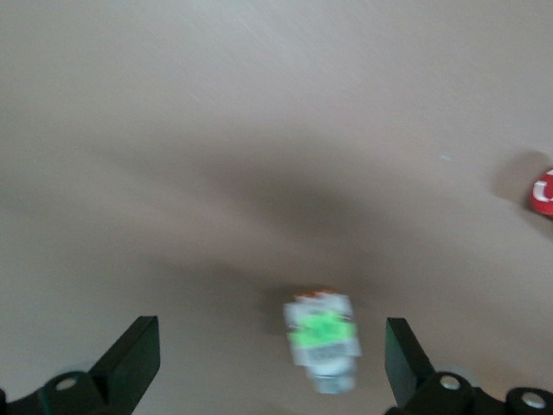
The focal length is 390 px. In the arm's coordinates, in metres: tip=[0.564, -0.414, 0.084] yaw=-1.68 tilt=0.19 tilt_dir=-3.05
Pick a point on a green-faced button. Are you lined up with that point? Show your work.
Green-faced button: pixel (320, 340)
Where the gripper would land: (276, 239)
Gap right in the image ≈ 0.026 m
Gap up in the image ≈ -0.064 m
Image right, in the arm's axes = (cos(yaw), sin(yaw)) = (cos(-1.68), sin(-1.68)) = (-0.109, -0.994)
Image up, in the arm's axes = (-sin(yaw), cos(yaw)) = (0.994, -0.109)
Move = gap right × image right + gap up × image up = 0.026 × (-0.109, -0.994) + (-0.064) × (0.994, -0.109) = (-0.066, -0.019) m
New position = tip + move = (0.564, -0.414) + (-0.066, -0.019) = (0.498, -0.433) m
Length of the move = √((-0.066)² + (-0.019)²) = 0.069 m
Lined up (within 0.02 m)? 0.069 ≥ 0.02, so no
